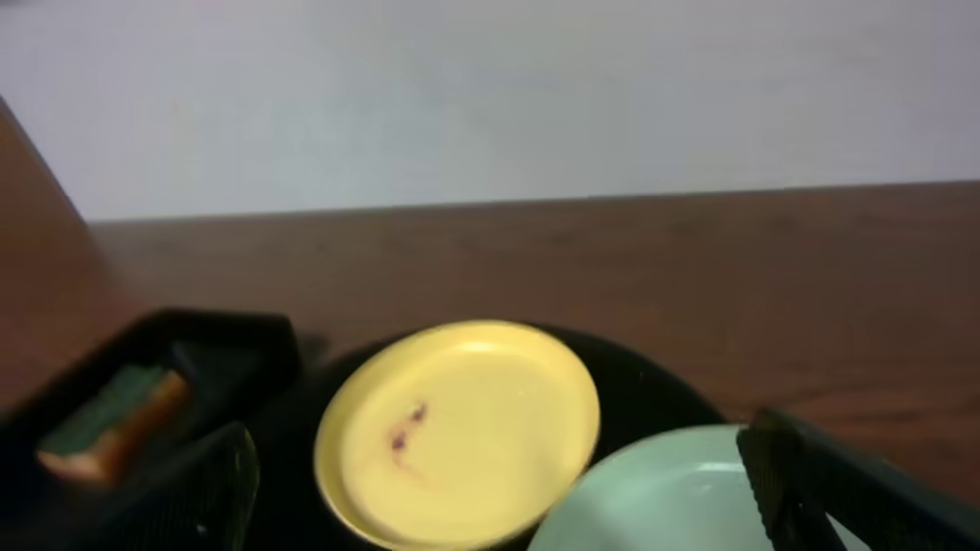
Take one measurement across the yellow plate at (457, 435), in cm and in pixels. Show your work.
Actual size ≈ 18.3 cm
Edge pixels: (317, 435), (596, 435)
Apparent size = 596 − 317 = 279 px
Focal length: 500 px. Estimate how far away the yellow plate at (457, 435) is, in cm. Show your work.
Distance from the camera = focal length × actual size ÷ apparent size = 500 × 18.3 ÷ 279 = 32.8 cm
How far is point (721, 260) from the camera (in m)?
0.466
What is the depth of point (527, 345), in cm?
38.7
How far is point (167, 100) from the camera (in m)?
0.690
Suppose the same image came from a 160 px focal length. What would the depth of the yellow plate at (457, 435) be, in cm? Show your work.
Distance from the camera = focal length × actual size ÷ apparent size = 160 × 18.3 ÷ 279 = 10.5 cm
